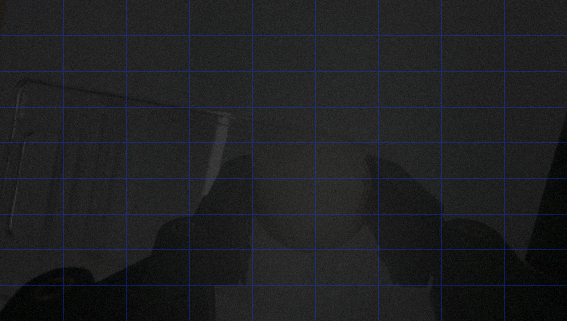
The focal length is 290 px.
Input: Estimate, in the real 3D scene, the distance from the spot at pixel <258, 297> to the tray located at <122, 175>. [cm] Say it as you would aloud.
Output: Seventeen centimetres
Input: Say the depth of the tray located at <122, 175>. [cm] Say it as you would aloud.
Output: Twenty-eight centimetres
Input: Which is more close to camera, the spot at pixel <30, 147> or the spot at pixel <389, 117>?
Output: The spot at pixel <389, 117>
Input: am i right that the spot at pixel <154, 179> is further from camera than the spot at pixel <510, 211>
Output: Yes
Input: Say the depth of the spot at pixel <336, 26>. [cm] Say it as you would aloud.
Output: Twenty-four centimetres
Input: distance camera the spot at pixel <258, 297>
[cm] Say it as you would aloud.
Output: Twenty-six centimetres
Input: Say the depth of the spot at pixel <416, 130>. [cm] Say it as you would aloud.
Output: Twenty-four centimetres
